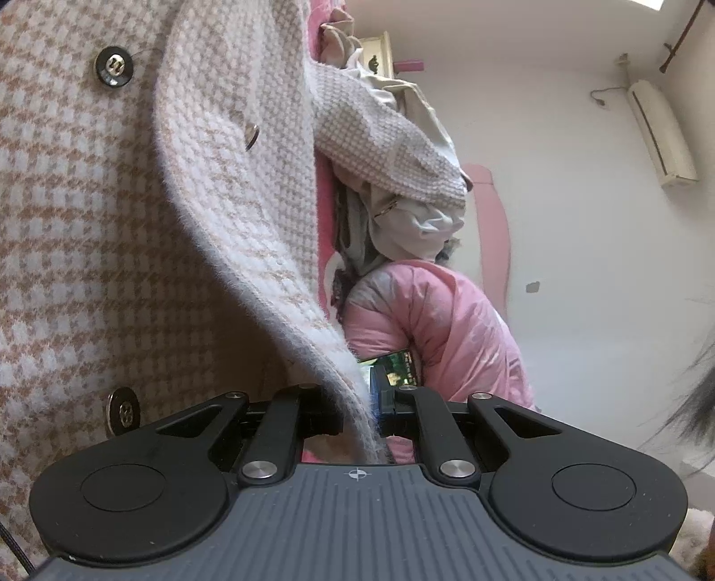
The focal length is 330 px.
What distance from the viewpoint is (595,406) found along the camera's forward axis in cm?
149.7

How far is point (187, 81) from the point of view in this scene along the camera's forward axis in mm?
146

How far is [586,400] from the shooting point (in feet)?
4.966

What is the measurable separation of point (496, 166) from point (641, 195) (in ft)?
3.570

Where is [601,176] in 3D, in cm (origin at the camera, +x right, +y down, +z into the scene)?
(146.2, -71.3, 157.3)

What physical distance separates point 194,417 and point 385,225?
576 millimetres

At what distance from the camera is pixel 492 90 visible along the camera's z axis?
66.10 inches

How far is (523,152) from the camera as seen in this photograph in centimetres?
163.2

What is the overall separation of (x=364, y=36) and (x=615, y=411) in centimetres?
262.1

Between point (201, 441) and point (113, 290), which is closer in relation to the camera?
point (201, 441)

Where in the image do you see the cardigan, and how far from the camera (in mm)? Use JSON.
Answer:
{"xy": [134, 224], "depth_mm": 137}

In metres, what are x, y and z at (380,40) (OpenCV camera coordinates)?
(0.089, -1.308, 1.366)

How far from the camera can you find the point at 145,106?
13.2 centimetres

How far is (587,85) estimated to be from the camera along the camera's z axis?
1.608 metres

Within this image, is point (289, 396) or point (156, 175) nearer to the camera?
point (289, 396)

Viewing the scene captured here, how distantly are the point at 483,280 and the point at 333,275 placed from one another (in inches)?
45.27

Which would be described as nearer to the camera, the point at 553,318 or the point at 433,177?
the point at 433,177

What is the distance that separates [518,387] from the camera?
101.0 cm
